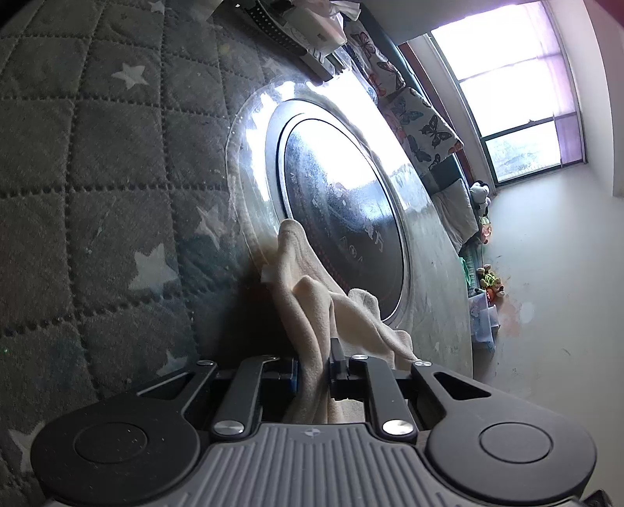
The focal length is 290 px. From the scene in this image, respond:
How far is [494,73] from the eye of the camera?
75.56 inches

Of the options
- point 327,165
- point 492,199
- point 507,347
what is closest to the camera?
point 327,165

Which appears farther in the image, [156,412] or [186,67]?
[186,67]

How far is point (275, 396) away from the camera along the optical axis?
0.097 metres

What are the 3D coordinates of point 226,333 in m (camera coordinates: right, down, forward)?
(-0.045, 0.031, 0.142)

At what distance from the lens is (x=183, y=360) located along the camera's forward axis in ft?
0.391

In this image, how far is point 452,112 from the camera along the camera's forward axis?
2274 millimetres

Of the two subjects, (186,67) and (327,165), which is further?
(327,165)

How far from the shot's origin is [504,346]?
1.998m

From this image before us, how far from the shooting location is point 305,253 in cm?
18.6

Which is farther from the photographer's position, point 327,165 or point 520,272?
point 520,272

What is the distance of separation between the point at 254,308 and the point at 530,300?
8.931 ft

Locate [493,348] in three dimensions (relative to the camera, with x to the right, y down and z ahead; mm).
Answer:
(1459, 606, 1983)

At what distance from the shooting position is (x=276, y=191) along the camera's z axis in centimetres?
20.6

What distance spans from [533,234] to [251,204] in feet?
10.354

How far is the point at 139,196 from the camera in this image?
0.385ft

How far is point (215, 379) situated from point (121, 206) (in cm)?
8.9

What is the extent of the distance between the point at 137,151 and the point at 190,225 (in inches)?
1.97

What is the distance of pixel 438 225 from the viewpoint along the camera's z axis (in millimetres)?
660

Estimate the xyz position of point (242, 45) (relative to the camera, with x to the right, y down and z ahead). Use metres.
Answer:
(-0.069, -0.219, 0.208)

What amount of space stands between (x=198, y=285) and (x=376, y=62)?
1933mm

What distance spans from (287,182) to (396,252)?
205mm

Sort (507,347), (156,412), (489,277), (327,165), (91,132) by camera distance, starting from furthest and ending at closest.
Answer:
(489,277) > (507,347) > (327,165) > (91,132) > (156,412)
